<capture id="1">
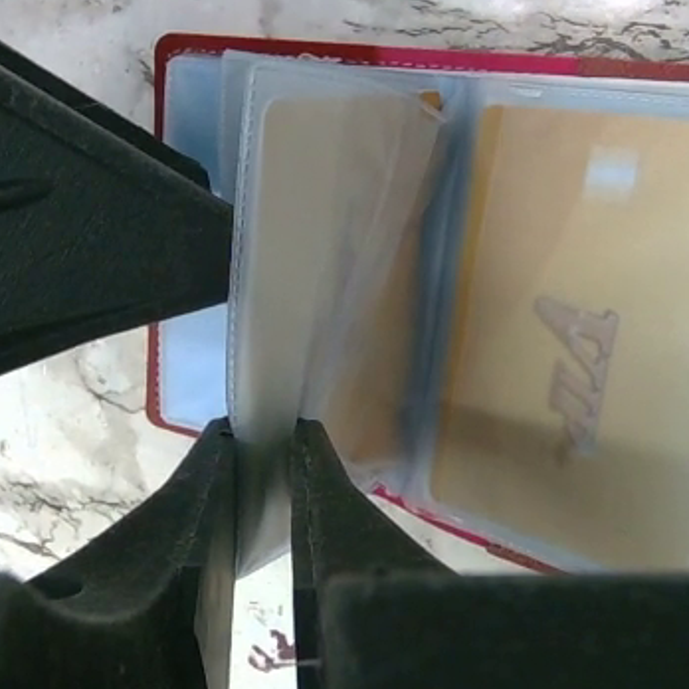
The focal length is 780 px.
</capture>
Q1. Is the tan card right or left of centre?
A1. right

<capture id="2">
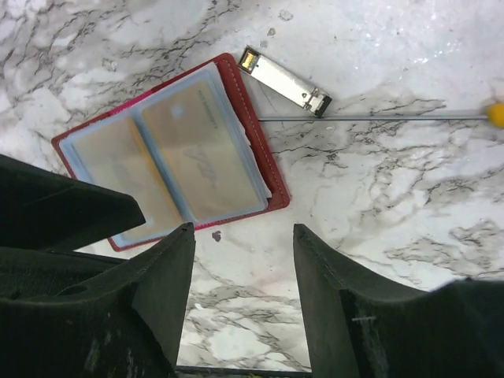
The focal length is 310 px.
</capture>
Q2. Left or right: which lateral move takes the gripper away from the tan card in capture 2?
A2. right

